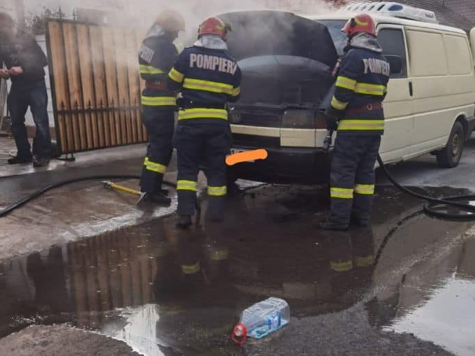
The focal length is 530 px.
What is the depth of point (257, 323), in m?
3.080
